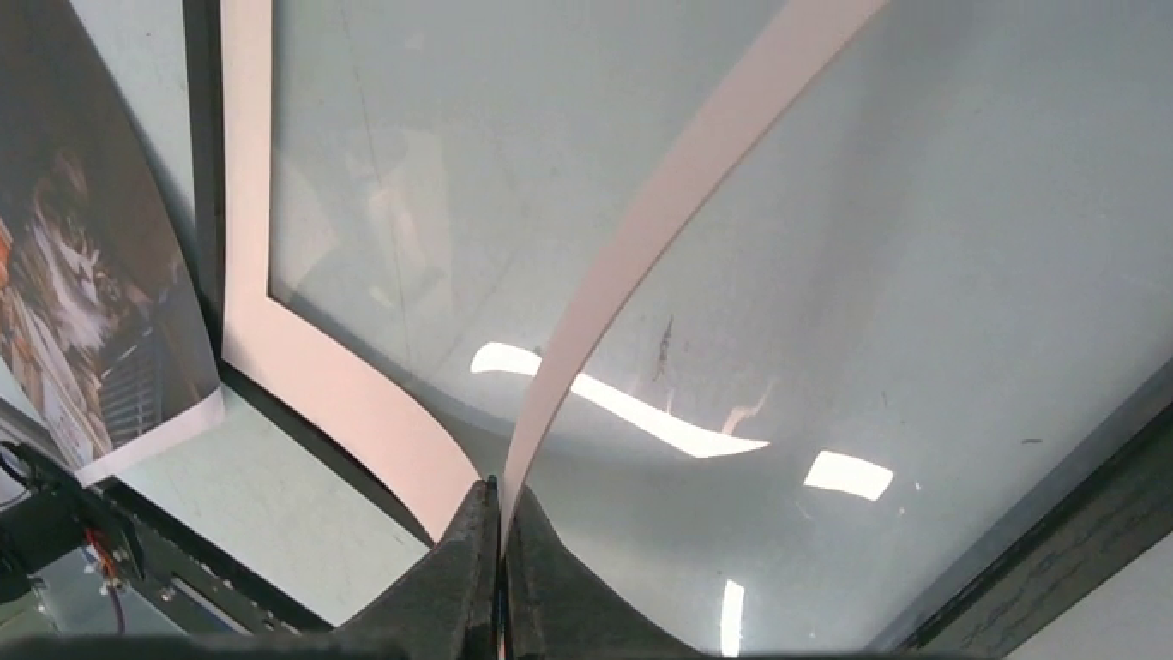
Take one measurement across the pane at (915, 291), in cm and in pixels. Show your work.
Physical size ~ 10.4 cm
Edge pixels: (762, 145), (1075, 445)
Size in pixels = sqrt((1075 - 762)**2 + (445 - 145)**2) = 434 px
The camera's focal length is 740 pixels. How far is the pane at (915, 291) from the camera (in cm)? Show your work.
Depth = focal length * physical size / size in pixels = 740 * 10.4 / 434 = 17.7 cm
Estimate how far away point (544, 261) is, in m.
0.244
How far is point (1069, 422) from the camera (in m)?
0.172
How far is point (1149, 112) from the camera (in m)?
0.141
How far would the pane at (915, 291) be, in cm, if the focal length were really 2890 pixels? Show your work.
Depth = focal length * physical size / size in pixels = 2890 * 10.4 / 434 = 69.3 cm
